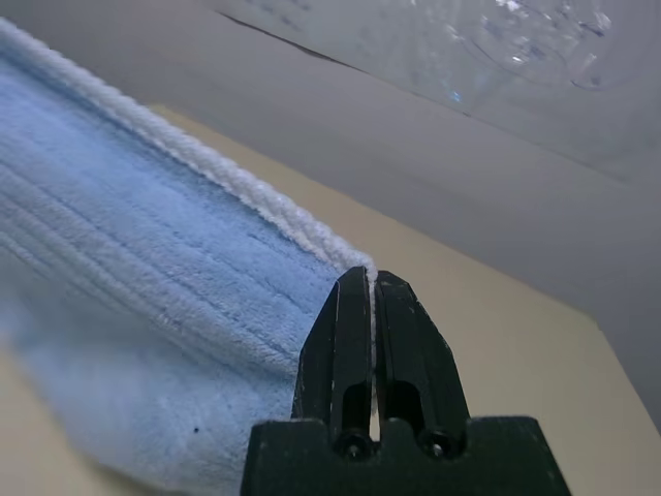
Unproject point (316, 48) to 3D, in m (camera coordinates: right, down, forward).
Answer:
(-0.020, -0.518, 1.048)

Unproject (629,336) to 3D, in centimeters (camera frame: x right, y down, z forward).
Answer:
(77.7, 22.4, 102.5)

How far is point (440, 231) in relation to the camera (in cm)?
108.8

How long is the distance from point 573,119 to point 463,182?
27.2 centimetres

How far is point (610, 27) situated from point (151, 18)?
1.184 metres

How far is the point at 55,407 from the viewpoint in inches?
11.17

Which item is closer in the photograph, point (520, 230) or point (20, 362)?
point (20, 362)

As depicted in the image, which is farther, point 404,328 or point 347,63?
point 347,63

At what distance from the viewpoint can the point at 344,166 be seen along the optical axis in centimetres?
112.2

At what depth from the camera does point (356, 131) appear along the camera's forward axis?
107.8 cm

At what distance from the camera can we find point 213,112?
1.218m

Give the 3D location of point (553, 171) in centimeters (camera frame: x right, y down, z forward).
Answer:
(53.8, -18.2, 95.0)

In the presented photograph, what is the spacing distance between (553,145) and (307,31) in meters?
0.665

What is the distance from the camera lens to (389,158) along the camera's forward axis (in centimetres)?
107.0

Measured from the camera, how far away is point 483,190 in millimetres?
1016

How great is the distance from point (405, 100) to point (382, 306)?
1.002 metres

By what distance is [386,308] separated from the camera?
100 mm

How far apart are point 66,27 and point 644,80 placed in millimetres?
1626

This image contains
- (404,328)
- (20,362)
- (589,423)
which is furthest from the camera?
(589,423)

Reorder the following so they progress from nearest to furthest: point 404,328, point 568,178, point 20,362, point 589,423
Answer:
1. point 404,328
2. point 20,362
3. point 589,423
4. point 568,178

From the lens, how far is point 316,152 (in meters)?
1.140

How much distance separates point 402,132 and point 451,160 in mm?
143

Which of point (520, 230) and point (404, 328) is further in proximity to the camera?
point (520, 230)
